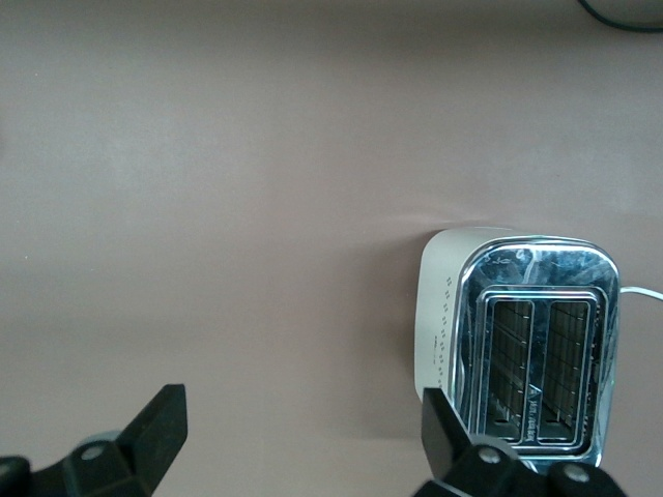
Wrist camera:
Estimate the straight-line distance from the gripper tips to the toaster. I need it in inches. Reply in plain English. Roughly 11.5 inches.
